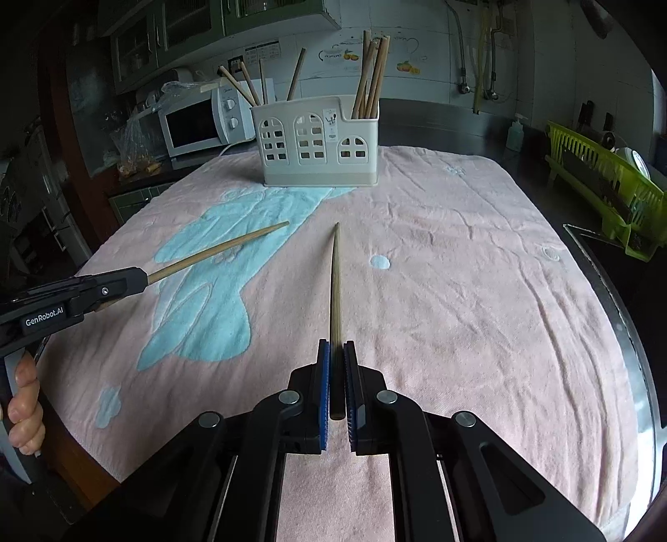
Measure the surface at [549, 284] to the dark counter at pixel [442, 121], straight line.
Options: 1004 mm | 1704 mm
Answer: 1004 mm
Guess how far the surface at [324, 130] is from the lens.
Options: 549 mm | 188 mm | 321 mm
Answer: 321 mm
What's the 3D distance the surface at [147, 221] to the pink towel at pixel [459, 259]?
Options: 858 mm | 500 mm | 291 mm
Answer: 500 mm
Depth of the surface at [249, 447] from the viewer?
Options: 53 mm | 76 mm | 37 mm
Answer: 53 mm
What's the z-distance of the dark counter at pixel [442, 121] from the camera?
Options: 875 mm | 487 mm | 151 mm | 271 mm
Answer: 875 mm
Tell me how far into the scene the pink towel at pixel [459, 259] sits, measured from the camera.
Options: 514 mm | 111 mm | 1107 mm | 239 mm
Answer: 239 mm
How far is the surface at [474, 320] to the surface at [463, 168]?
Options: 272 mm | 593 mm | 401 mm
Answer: 401 mm
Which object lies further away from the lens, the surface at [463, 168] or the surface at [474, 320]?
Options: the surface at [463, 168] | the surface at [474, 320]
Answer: the surface at [463, 168]
